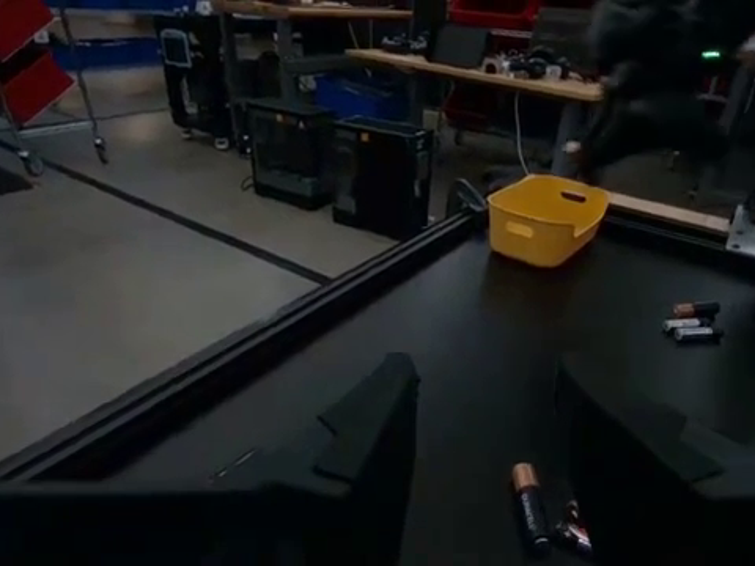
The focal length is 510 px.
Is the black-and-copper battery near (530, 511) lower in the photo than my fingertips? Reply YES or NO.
YES
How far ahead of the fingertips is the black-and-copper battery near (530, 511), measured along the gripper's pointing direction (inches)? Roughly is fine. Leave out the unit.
5
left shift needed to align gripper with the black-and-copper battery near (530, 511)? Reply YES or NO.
NO
